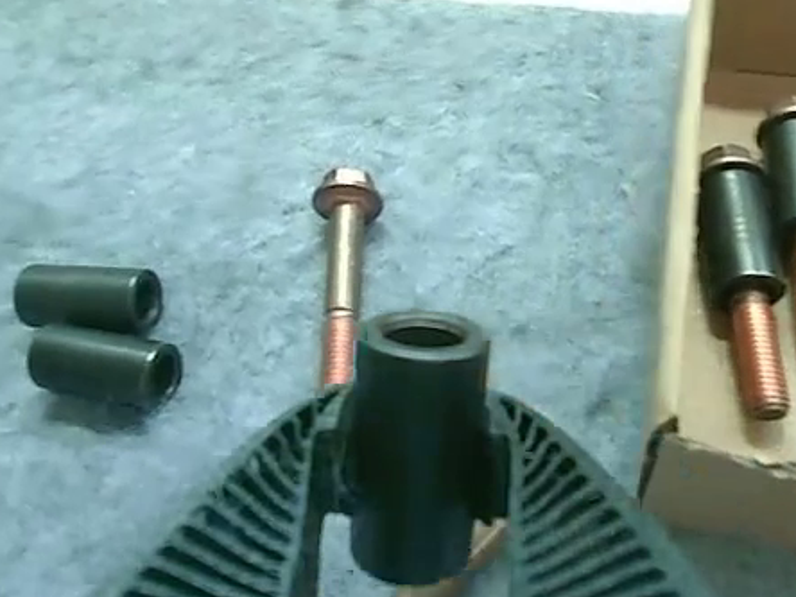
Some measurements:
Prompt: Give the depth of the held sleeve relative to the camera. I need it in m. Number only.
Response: 0.109

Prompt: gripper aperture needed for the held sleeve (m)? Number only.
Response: 0.021

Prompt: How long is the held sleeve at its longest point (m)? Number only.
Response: 0.039

